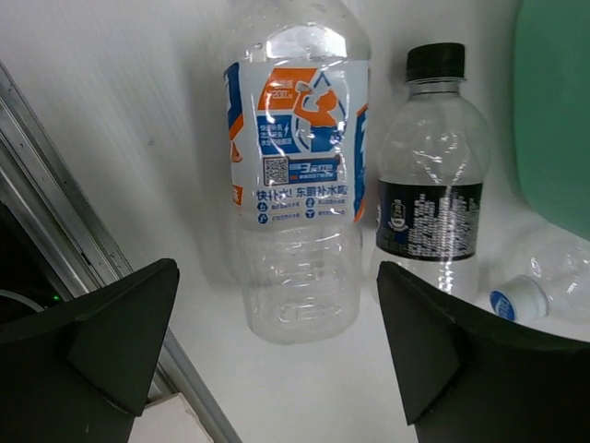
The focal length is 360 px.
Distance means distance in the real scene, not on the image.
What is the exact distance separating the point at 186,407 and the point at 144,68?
8.94 inches

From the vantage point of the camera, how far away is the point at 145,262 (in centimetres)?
22.0

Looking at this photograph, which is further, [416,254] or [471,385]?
[416,254]

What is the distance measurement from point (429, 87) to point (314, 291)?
0.395ft

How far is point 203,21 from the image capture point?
0.592 feet

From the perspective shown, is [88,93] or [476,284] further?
[476,284]

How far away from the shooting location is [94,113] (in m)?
0.18

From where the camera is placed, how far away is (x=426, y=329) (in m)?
0.09

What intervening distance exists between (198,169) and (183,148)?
14 mm

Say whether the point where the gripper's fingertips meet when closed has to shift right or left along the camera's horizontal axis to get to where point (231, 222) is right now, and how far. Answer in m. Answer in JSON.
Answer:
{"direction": "left", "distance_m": 0.029}

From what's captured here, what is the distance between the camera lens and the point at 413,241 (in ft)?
0.63

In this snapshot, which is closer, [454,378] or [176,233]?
[454,378]

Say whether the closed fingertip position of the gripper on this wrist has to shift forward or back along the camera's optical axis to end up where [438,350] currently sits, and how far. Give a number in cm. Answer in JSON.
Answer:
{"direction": "back", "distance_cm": 6.3}

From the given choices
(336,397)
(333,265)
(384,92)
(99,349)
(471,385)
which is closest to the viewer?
(471,385)

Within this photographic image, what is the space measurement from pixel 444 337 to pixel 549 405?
0.03 meters

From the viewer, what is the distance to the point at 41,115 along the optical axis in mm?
180

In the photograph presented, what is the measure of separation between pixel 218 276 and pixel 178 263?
0.03 meters

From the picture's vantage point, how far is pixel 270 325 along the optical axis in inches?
7.17

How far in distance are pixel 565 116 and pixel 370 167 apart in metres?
0.10

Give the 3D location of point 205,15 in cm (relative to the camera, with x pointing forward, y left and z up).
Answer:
(17.9, 4.1, 10.5)

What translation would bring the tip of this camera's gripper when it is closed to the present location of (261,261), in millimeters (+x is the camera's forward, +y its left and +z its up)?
(19, 7, 0)

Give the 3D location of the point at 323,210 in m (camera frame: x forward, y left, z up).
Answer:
(0.163, -0.016, 0.006)

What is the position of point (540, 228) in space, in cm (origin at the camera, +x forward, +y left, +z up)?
(27.5, -19.4, -0.3)

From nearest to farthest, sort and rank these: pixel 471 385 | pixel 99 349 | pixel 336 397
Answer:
pixel 471 385, pixel 99 349, pixel 336 397

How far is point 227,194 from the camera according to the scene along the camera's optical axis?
0.705ft

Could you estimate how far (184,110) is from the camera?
0.19 meters

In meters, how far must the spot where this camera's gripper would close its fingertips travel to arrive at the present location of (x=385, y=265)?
0.04
